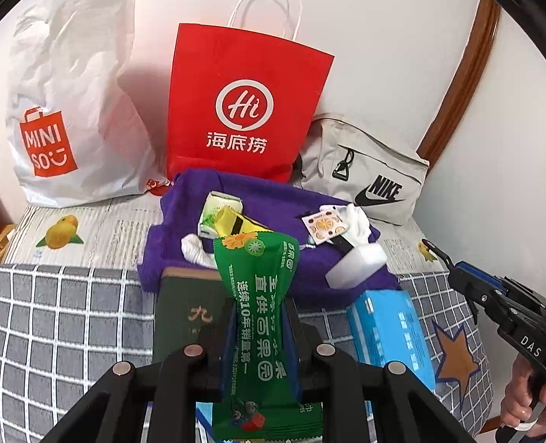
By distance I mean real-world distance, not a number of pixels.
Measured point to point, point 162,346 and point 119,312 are 8.8cm apart.
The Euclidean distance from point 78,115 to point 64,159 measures 6.6cm.
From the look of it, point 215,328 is 9.0cm from the camera.
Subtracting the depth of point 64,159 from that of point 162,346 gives -4.9cm.
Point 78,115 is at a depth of 17.9cm.
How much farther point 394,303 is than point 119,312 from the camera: 6.6cm.
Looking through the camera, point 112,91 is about 20.3cm away.
